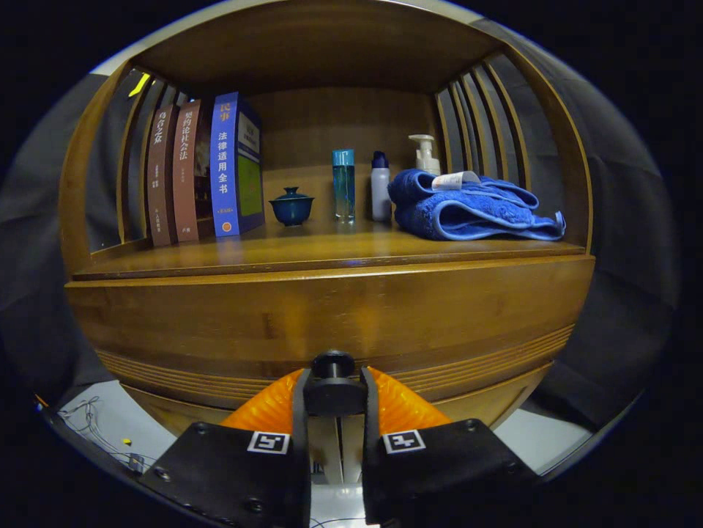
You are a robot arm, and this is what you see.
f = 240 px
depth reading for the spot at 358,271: 14.3 cm
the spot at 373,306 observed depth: 14.5 cm
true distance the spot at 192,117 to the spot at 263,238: 27.1 cm
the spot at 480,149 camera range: 33.0 cm
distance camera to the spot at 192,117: 23.9 cm
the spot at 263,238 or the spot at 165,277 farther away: the spot at 263,238
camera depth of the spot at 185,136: 24.6 cm
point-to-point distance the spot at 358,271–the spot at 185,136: 35.6 cm
